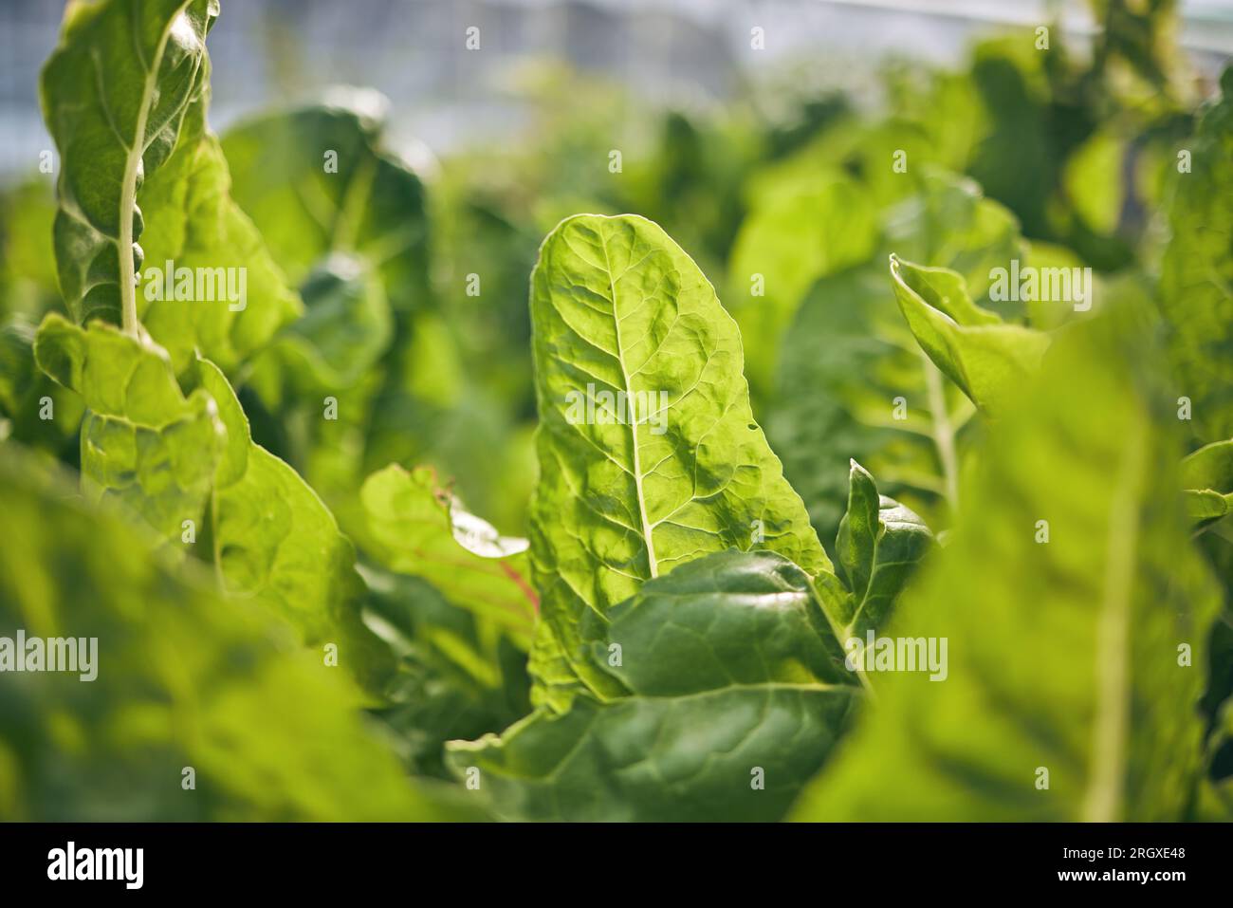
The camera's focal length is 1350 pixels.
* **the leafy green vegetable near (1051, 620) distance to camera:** 43 centimetres.
